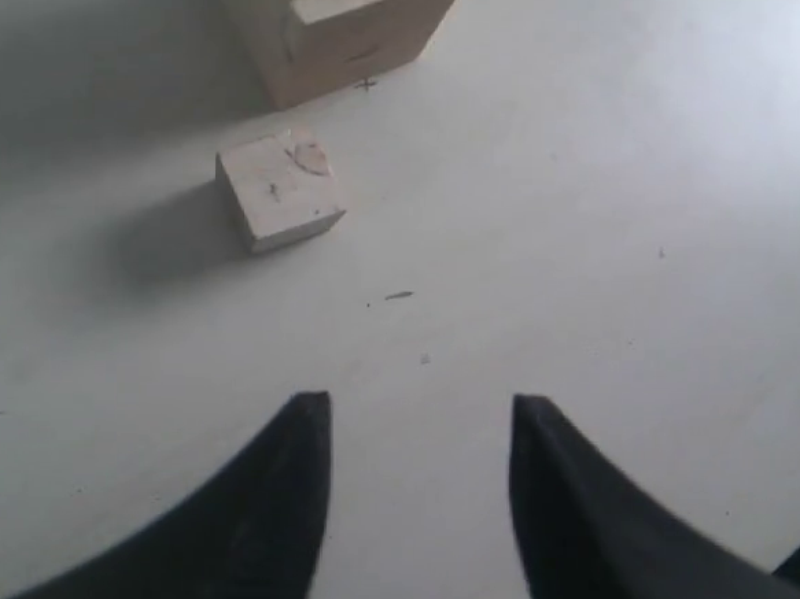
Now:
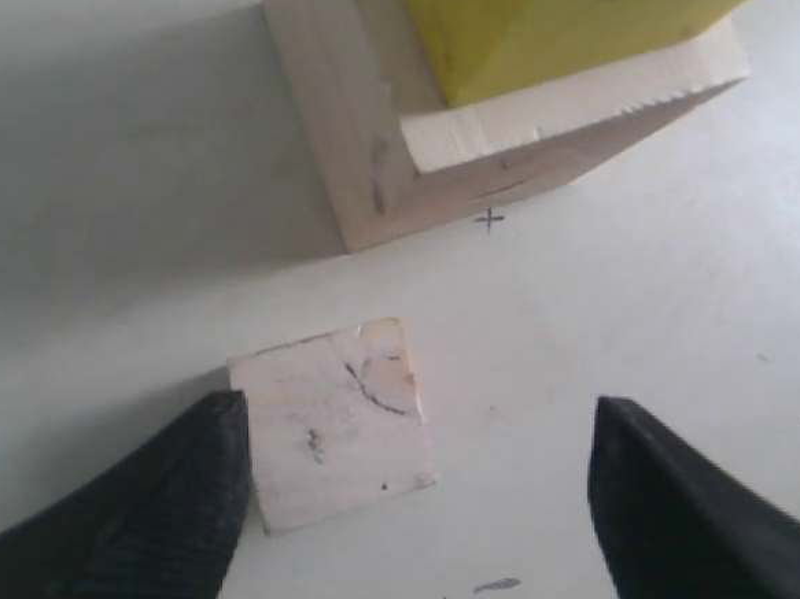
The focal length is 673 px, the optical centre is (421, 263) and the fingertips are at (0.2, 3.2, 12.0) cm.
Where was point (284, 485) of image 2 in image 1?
[260, 213]
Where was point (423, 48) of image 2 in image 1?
out of view
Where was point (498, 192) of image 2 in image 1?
[363, 57]
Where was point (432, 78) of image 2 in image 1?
out of view
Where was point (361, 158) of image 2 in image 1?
[274, 35]
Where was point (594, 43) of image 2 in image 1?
out of view
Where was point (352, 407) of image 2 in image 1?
[292, 172]
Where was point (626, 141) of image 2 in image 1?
[430, 18]
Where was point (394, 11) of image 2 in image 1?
out of view
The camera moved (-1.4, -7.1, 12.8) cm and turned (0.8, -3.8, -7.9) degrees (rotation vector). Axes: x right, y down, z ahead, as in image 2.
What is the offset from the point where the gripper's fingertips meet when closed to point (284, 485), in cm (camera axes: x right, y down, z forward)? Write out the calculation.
In image 1: (260, 213)
Lens distortion: small
With the camera's turn undone = (260, 213) rotated by (-0.8, 3.8, 7.9) degrees = (314, 205)
Shift in y = 205 - 485 = -280 px
Pixels from centre = 205 - 263 = -58 px
Depth = (focal length * move down - pixels from centre * move ahead) / shift = (673 * (-7.1) - (-58) * 12.8) / (-280) = (-4778.3 - (-742.4)) / (-280) = -4035.9 / (-280) = 14.4 cm
Right of the camera = (x - centre x) * depth / focal length = (284 - 421) * 14.4 / 673 = -2.9 cm
Down from the camera = (y - centre y) * depth / focal length = (485 - 263) * 14.4 / 673 = 4.8 cm
Offset = (right, down, depth) - fingertips = (-2.9, 4.8, 14.4) - (0.2, 3.2, 12.0) = (-3.1, 1.6, 2.4) cm
Is that point where the fingertips would close? no
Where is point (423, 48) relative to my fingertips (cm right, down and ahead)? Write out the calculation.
In image 1: out of view, so can't triangulate
Depth: about 12.3 cm
Right of the camera = (x - centre x) * depth / focal length = (423 - 421) * 12.3 / 673 = 0.0 cm
Down from the camera = (y - centre y) * depth / focal length = (48 - 263) * 12.3 / 673 = -3.9 cm
Offset = (right, down, depth) - fingertips = (0.0, -3.9, 12.3) - (0.2, 3.2, 12.0) = (-0.2, -7.1, 0.3) cm
Is that point where the fingertips would close? no
